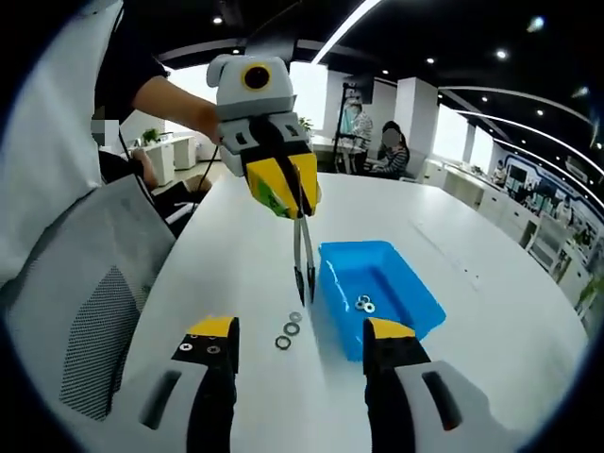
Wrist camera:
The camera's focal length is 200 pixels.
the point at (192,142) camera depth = 3616 millimetres
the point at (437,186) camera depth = 2666 millimetres
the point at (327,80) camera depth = 3575 millimetres
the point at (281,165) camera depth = 139 millimetres
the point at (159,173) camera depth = 2618 millimetres
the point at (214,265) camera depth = 293 millimetres
